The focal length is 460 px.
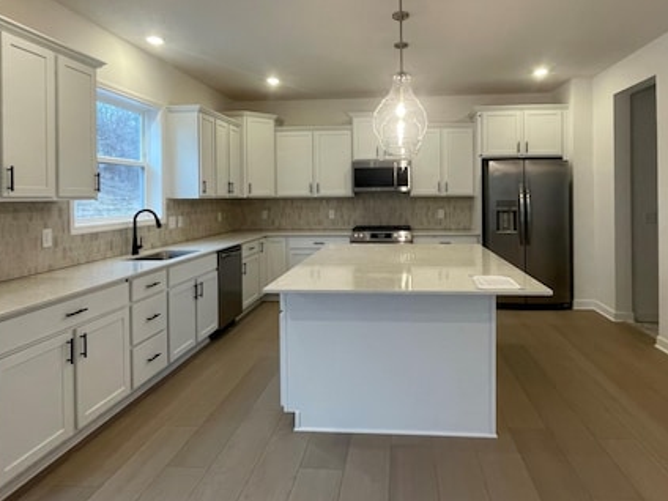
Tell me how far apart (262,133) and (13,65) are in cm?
343

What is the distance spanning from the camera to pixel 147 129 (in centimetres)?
443

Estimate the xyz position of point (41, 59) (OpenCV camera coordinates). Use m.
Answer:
(-1.62, -1.07, 2.57)

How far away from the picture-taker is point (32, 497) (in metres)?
2.31

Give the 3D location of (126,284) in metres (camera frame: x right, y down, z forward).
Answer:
(-1.29, 0.19, 3.02)

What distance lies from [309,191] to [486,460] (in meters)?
4.04

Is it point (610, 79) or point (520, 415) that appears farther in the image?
point (610, 79)

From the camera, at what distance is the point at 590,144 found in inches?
191

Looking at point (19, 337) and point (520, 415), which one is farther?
point (520, 415)

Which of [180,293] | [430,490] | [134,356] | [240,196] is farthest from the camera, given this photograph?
[240,196]

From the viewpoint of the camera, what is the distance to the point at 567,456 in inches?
93.9

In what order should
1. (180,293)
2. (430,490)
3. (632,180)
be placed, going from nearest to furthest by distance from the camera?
1. (430,490)
2. (180,293)
3. (632,180)

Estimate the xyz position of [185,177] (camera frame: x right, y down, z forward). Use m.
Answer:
(-1.44, -0.74, 4.54)

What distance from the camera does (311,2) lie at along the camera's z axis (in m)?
2.93

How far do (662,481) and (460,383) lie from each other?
0.99 metres

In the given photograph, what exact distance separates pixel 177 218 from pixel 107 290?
2.01 m

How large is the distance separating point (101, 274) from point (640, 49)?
4.68 meters

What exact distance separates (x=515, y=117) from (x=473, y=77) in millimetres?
715

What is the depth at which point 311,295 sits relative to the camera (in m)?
2.69

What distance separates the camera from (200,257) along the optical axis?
4.03 meters

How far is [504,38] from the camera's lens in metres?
3.56

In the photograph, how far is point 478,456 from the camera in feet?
8.00

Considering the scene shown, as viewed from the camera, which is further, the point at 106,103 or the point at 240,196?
the point at 240,196
